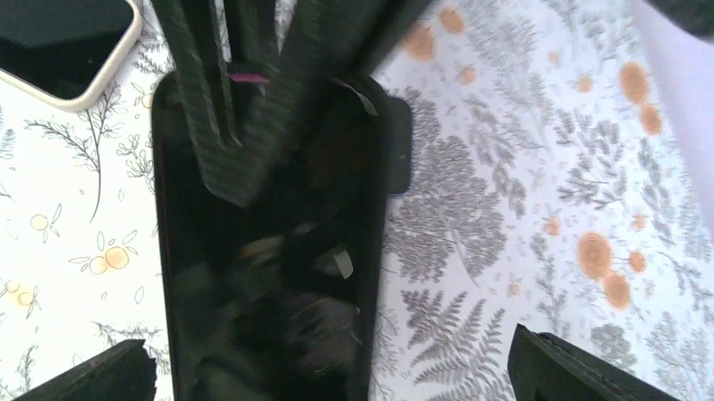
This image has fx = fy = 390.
Measured at the fingertips, my distance to the dark phone at (401,169) is 19.2 cm.
